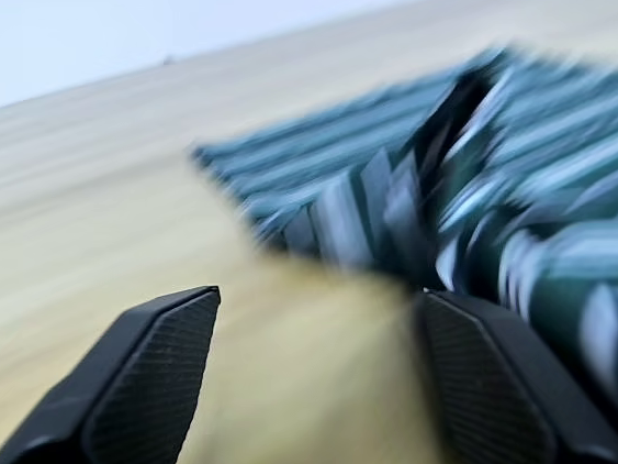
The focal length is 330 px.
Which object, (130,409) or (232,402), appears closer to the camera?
(130,409)

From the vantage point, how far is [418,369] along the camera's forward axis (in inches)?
4.26

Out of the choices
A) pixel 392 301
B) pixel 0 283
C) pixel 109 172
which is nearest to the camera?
pixel 392 301

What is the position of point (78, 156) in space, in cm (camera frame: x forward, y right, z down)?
(31.8, -21.4, -6.9)

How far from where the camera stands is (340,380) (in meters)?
0.109

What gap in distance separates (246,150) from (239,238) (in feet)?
0.367

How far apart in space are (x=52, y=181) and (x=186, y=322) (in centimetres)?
27.7

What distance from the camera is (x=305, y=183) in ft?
0.711

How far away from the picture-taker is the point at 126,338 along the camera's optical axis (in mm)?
62

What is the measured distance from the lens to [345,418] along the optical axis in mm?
100

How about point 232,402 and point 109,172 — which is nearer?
point 232,402

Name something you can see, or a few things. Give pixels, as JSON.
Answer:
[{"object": "T-shirt", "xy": [524, 175]}]

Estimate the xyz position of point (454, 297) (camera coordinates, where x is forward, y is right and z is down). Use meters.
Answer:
(0.082, 0.036, 0.016)

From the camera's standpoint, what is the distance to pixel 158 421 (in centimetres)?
6.4

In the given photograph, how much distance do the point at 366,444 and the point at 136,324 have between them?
0.073 metres

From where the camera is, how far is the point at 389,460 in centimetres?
8.8

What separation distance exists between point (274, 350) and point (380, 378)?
4.0cm

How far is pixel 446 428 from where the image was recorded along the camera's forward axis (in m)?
0.093
